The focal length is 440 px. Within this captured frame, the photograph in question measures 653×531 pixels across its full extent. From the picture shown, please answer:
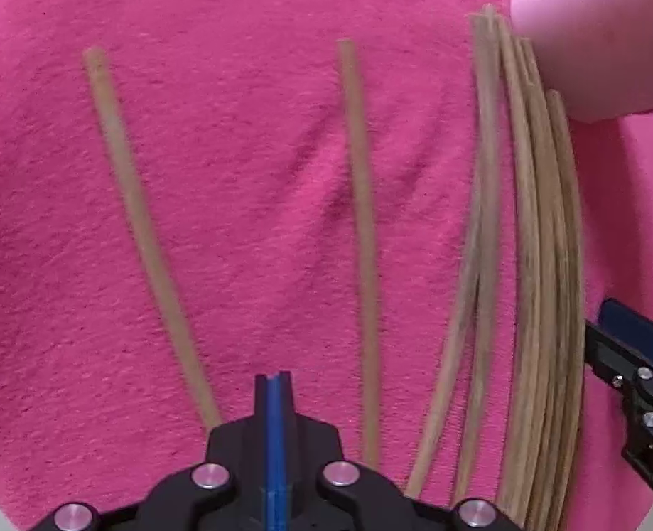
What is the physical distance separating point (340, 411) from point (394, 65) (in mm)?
118

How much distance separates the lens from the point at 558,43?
0.153 meters

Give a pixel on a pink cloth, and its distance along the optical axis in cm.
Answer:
[228, 15], 11.7 cm

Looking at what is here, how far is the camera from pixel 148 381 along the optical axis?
0.111m

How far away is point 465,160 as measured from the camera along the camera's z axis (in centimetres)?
15.4

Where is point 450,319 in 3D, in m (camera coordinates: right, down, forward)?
(0.045, 0.019, 0.151)

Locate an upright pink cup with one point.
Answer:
(633, 30)

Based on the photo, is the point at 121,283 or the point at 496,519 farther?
the point at 121,283

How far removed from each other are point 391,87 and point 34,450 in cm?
16.2

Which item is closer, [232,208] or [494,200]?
[232,208]

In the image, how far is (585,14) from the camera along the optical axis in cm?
13.4

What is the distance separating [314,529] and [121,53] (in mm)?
128

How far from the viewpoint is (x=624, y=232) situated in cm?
20.7

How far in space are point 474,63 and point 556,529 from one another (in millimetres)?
232

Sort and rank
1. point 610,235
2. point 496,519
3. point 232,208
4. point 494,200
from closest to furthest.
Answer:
1. point 496,519
2. point 232,208
3. point 494,200
4. point 610,235

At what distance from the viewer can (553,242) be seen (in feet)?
0.552

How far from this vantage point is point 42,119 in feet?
0.317

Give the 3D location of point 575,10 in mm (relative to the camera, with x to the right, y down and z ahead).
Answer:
(107, -104, 137)

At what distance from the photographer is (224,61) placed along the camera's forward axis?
11.8 cm
